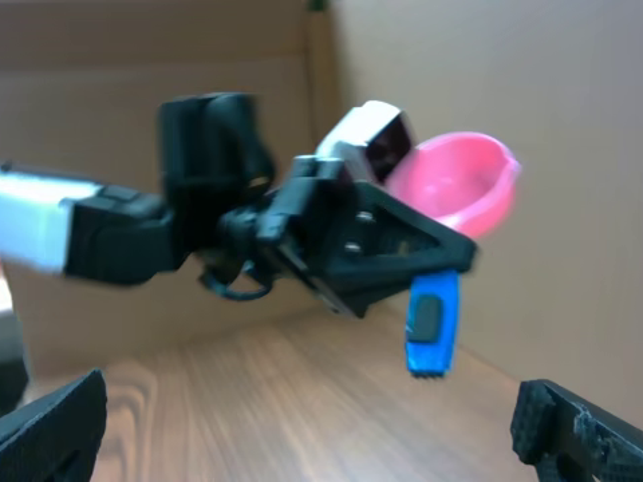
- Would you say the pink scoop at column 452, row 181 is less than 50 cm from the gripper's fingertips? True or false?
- true
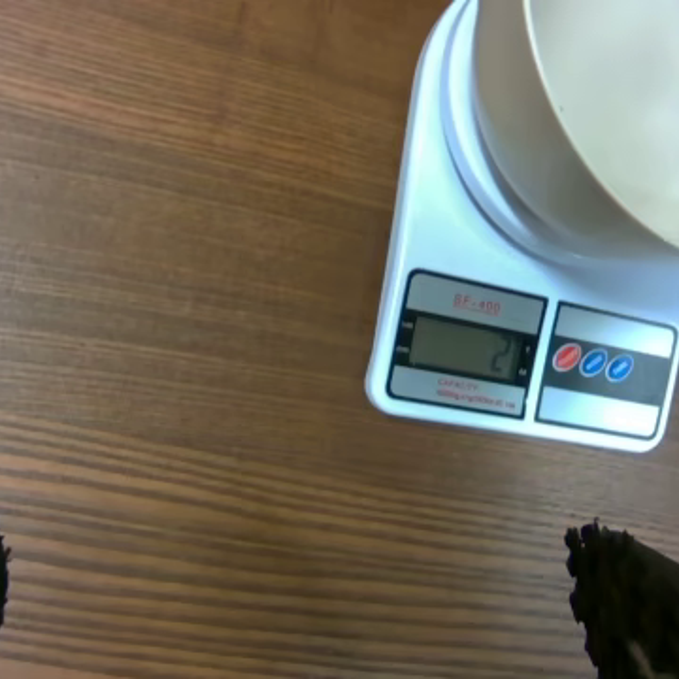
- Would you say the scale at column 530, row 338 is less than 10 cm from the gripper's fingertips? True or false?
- false
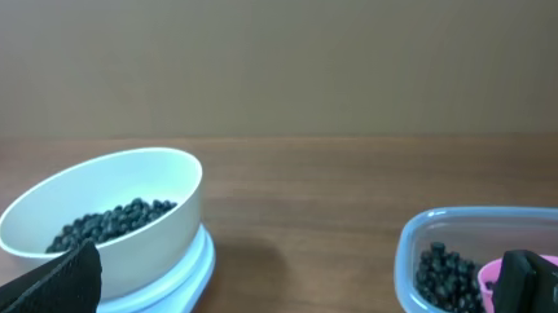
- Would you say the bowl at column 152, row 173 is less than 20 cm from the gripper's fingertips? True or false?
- false
